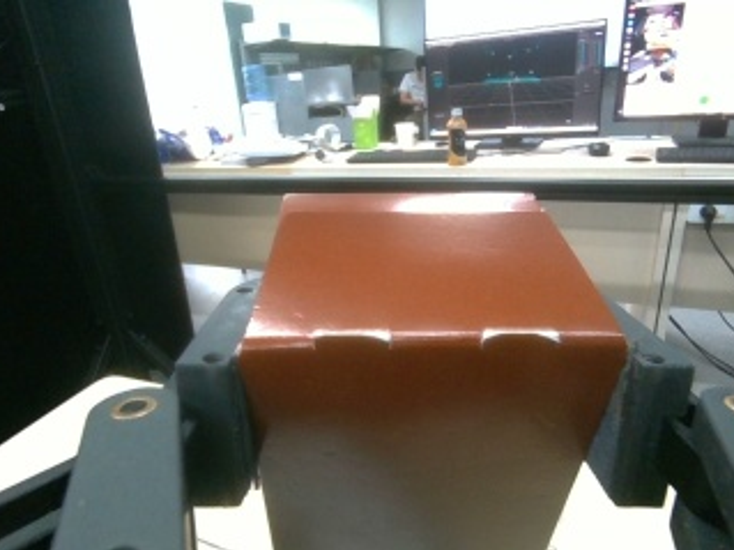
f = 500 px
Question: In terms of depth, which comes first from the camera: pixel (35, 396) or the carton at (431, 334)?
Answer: It's the carton at (431, 334).

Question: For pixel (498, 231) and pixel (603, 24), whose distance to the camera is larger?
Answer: Farther: pixel (603, 24)

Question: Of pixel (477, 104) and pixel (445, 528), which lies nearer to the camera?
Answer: Pixel (445, 528) is closest.

